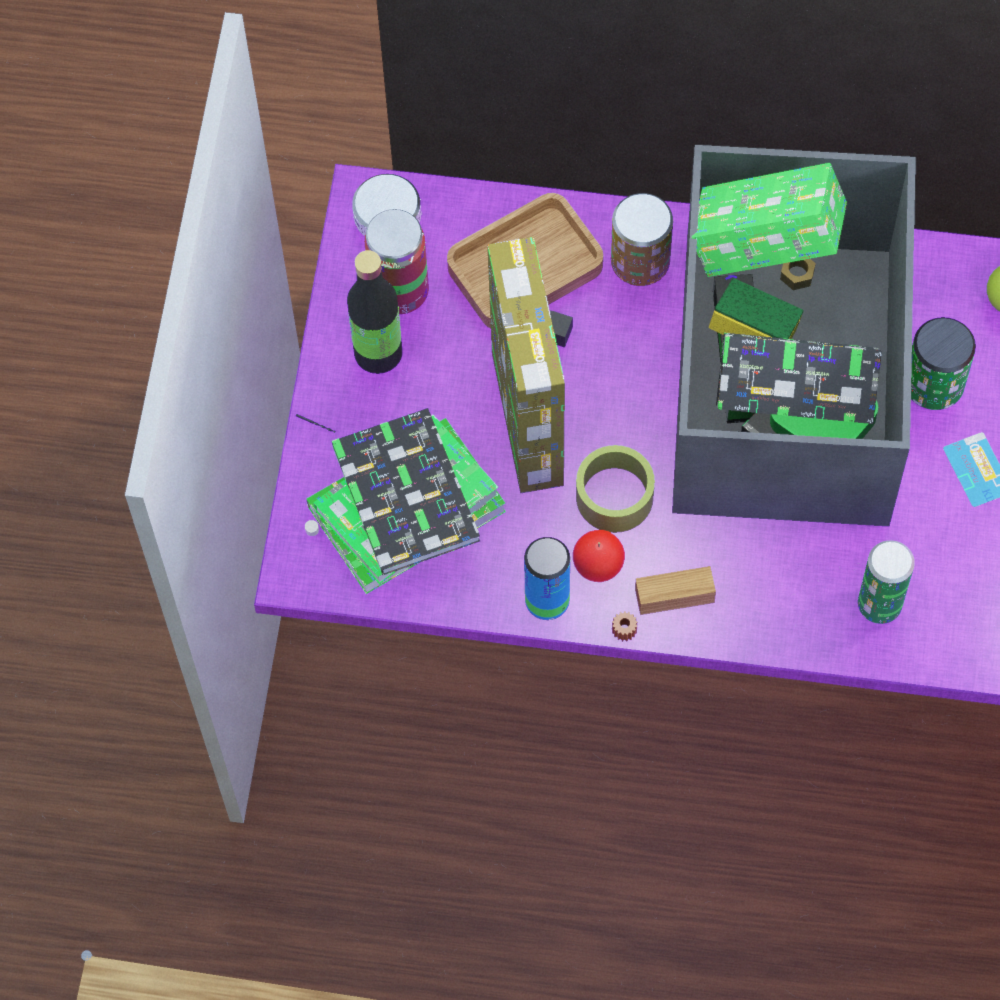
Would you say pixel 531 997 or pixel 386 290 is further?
pixel 531 997

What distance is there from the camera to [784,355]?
11.300ft

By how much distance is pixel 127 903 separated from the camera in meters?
4.250

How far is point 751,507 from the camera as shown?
3.522 meters

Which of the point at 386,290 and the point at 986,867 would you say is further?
the point at 986,867

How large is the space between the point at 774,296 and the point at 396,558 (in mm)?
596

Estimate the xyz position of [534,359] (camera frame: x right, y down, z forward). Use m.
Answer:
(0.039, -0.158, 3.329)

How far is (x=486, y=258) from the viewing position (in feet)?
12.130

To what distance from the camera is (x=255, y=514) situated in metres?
4.057

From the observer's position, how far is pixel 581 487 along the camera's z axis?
3519 millimetres

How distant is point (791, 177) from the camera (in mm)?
3463

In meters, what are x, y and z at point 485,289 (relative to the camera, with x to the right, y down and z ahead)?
(-0.018, -0.261, 3.680)

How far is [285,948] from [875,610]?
3.871 feet

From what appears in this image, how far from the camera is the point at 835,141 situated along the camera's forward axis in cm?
420.7

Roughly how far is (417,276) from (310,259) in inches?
43.24

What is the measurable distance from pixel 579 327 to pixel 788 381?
0.326 metres

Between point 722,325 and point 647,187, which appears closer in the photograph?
point 722,325
